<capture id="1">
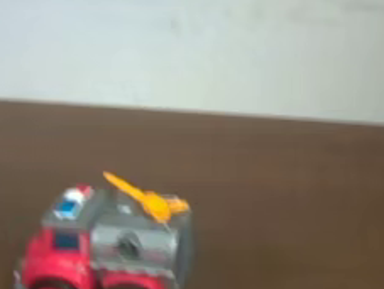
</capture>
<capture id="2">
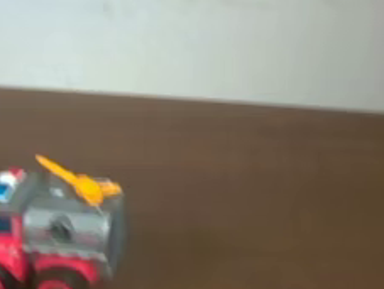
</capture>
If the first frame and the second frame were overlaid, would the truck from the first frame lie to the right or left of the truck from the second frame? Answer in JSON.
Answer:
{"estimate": "right"}
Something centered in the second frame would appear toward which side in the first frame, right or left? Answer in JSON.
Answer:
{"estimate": "right"}
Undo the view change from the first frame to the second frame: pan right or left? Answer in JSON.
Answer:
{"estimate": "left"}
